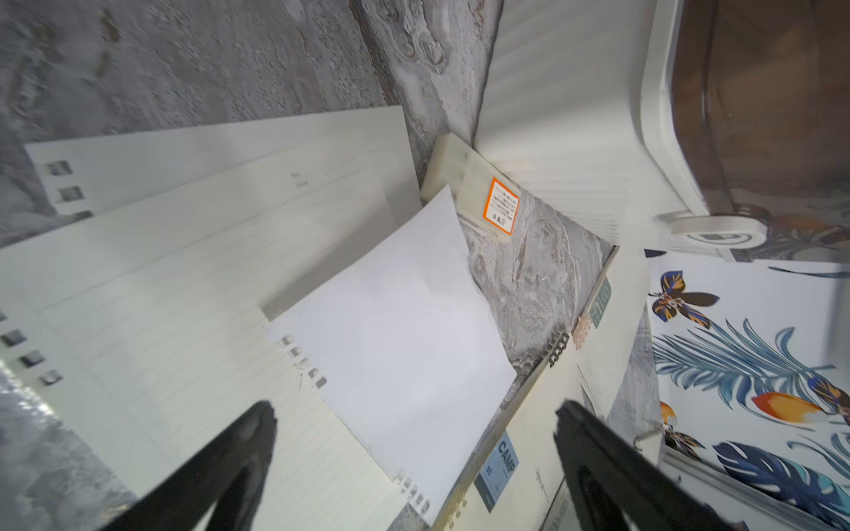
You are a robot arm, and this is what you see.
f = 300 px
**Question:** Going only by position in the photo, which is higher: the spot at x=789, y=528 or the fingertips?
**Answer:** The fingertips are higher in the photo.

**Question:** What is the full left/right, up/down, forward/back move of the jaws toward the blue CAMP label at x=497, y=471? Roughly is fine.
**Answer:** 8 cm to the right, 23 cm down and 11 cm forward to get there.

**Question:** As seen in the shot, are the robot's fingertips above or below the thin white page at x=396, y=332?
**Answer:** In the shot, the robot's fingertips are below the thin white page at x=396, y=332.

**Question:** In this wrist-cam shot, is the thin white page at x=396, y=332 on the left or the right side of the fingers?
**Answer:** For the thin white page at x=396, y=332, it's left.

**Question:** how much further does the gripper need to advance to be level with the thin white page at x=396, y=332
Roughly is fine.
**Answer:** Estimated 11 cm.

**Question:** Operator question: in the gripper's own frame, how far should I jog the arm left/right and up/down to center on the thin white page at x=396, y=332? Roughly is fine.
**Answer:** In the gripper's own frame, pointing the fingers straight at the thin white page at x=396, y=332 calls for a shift of 2 cm to the left and 6 cm down.

